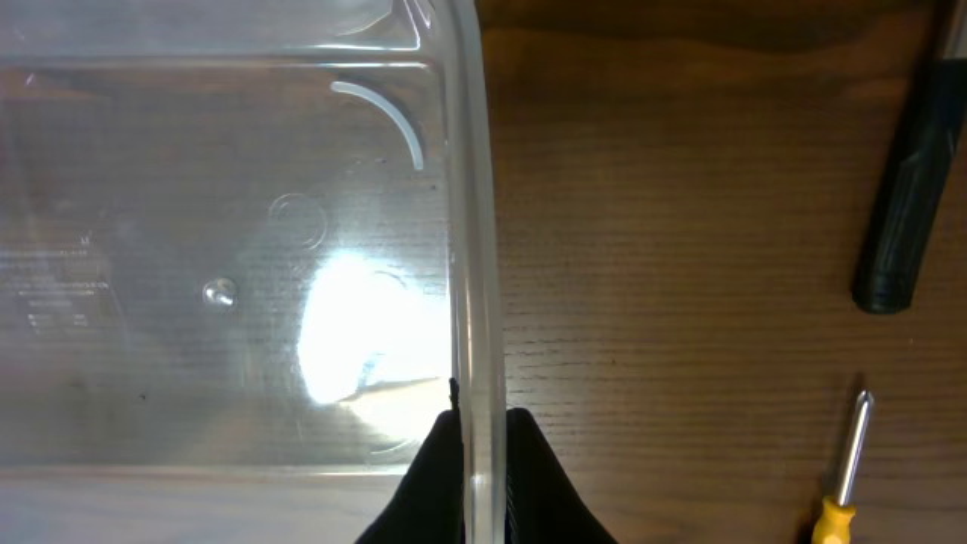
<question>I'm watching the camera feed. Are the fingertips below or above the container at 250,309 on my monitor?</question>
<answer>below</answer>
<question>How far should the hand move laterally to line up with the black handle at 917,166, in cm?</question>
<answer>14.0 right</answer>
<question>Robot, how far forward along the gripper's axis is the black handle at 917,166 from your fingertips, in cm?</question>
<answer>8.4</answer>
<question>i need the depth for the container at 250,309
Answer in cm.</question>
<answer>18.3</answer>
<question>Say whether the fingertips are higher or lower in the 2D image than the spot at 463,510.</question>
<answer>higher</answer>
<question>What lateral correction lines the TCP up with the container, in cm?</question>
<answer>8.6 left</answer>
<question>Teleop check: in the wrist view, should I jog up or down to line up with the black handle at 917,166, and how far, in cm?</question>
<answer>3.7 up</answer>
